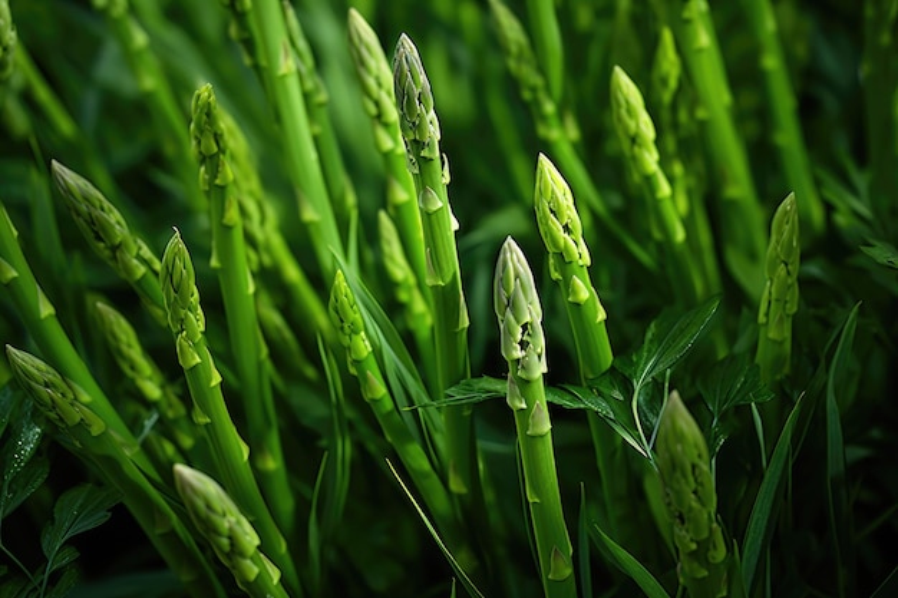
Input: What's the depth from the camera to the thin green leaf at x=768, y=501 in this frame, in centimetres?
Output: Roughly 46.7 centimetres
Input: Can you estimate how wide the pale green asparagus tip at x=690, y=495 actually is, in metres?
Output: Roughly 0.014 metres
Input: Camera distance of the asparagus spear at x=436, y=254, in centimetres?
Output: Roughly 46.5 centimetres
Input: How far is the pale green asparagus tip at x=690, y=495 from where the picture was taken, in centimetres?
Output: Roughly 41.8 centimetres
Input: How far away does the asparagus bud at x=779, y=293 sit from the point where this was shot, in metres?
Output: Roughly 0.489 metres
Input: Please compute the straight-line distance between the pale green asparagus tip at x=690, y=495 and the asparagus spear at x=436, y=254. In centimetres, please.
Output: Roughly 11.0 centimetres
